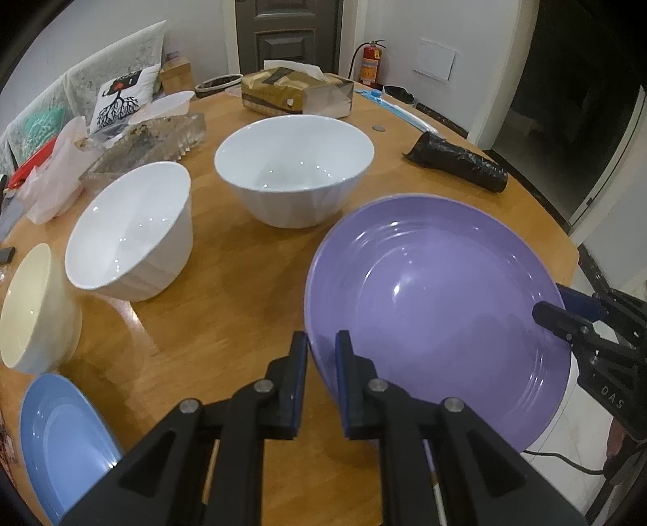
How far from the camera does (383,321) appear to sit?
0.157m

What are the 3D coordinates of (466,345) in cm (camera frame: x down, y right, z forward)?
(5.0, 10.0, 14.8)

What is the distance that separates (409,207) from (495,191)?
17.2cm

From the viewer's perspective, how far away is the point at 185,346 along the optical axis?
0.145m

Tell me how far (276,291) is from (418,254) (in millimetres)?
110

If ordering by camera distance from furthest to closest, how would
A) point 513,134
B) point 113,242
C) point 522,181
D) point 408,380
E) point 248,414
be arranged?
point 513,134 → point 522,181 → point 113,242 → point 408,380 → point 248,414

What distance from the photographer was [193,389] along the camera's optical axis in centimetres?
13.1

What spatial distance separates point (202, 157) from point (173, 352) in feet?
0.787

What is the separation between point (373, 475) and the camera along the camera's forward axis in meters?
0.109

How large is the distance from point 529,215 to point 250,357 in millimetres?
366

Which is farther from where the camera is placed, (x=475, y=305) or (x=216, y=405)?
(x=475, y=305)

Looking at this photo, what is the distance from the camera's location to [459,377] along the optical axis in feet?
0.444

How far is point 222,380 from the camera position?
13.7 centimetres

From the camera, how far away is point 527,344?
136 millimetres

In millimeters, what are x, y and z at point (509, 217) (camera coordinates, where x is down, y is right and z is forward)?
(-69, 228, 233)

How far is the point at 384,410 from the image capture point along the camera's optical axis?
0.217ft

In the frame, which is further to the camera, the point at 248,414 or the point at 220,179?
the point at 220,179

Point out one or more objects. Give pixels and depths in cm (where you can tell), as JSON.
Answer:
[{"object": "tissue box", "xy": [296, 91], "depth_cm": 24.7}, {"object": "large purple plate", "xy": [436, 300], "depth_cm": 16.6}, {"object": "wooden table", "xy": [226, 291], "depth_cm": 17.0}, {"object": "plastic bag", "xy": [57, 169]}, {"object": "blue plate", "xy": [60, 441]}, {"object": "glass tray", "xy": [149, 141]}]
